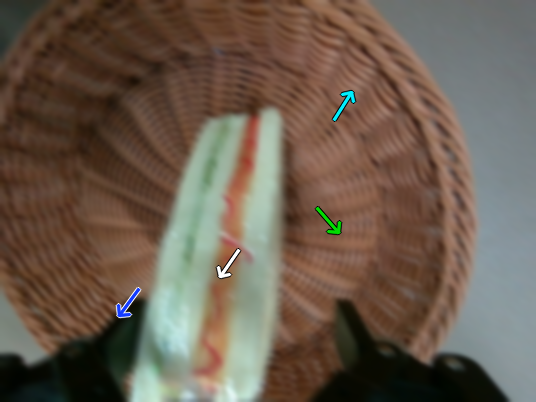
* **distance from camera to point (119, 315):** 137 millimetres
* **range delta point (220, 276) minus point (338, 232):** -80 millimetres
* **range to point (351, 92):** 181 millimetres
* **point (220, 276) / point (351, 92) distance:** 123 millimetres
